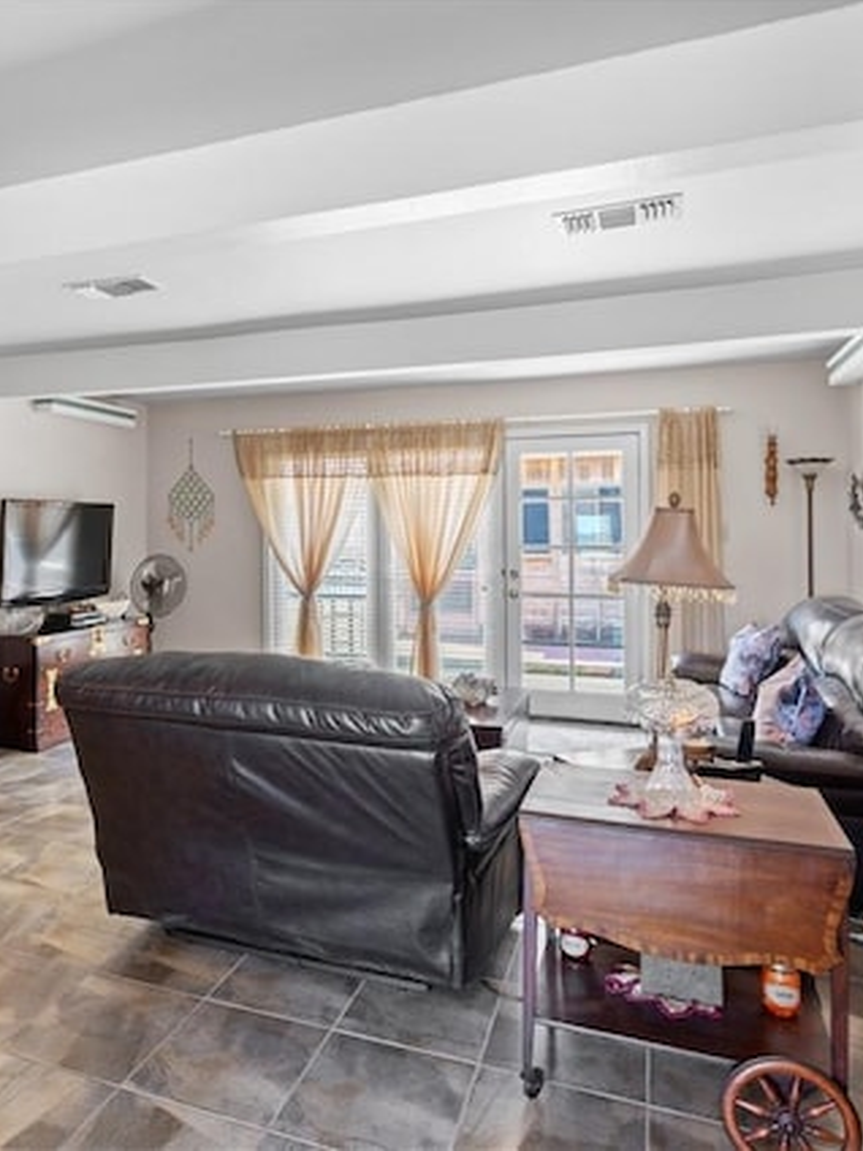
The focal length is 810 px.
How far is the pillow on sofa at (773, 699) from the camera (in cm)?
313.1
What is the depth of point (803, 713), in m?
2.885
